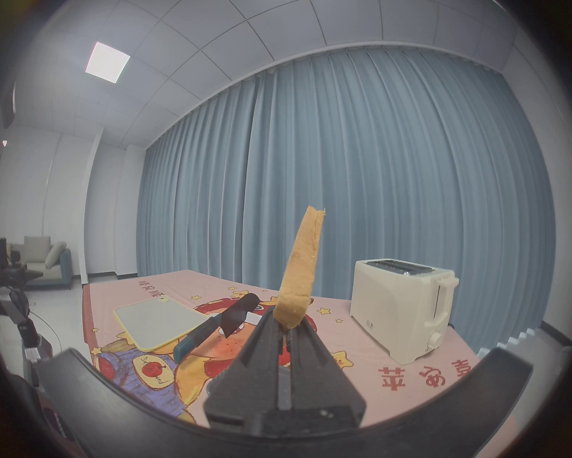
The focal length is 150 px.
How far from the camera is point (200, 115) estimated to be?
1705mm

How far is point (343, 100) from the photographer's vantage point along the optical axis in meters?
0.96

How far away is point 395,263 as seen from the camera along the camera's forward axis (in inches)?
12.92

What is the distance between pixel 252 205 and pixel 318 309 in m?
0.98

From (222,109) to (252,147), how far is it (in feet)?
2.93

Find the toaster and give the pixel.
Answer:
(400, 306)

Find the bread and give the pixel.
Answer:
(303,270)

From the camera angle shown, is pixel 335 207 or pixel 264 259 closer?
pixel 335 207

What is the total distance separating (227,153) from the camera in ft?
4.45

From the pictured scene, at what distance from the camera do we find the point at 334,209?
98.2 cm

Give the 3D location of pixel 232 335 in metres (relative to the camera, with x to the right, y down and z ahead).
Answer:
(-0.121, 0.239, 0.297)

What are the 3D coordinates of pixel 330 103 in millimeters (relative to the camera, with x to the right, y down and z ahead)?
(364, -1018, 1016)

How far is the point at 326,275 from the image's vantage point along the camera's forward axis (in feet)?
3.22

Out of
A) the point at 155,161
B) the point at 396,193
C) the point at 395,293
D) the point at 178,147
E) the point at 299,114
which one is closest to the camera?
the point at 395,293

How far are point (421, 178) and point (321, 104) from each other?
950 mm

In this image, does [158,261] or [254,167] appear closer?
[254,167]

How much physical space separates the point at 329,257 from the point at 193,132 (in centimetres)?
227.6

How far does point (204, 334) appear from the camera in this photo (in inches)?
8.75

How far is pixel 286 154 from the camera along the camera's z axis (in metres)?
1.15
